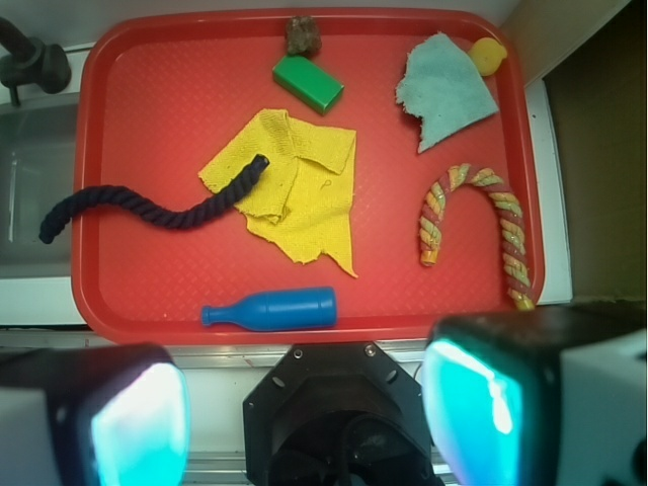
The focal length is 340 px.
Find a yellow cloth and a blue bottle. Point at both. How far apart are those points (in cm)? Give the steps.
Yellow cloth: at (295, 186), depth ≈ 33.0 cm
Blue bottle: at (274, 309), depth ≈ 29.5 cm
Offset across the image ≈ 11.6 cm
Depth offset = 33.0 - 29.5 = 3.5 cm
Total distance = √(offset across the image² + depth offset²) = √(11.6² + 3.5²) = 12.1 cm
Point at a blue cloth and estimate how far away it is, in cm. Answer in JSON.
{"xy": [444, 91], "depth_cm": 33.1}
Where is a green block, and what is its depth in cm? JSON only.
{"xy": [309, 83], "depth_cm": 32.9}
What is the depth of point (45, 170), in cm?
33.9
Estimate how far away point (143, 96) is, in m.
0.341
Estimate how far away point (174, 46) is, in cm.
34.6
